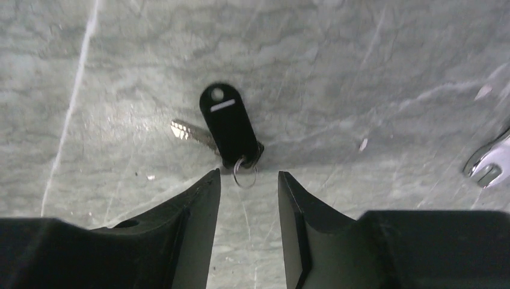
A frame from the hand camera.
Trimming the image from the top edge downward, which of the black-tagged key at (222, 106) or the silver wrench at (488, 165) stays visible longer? the silver wrench
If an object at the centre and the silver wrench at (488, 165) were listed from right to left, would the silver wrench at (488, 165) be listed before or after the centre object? before
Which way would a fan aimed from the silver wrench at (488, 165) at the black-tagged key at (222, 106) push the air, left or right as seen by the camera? left
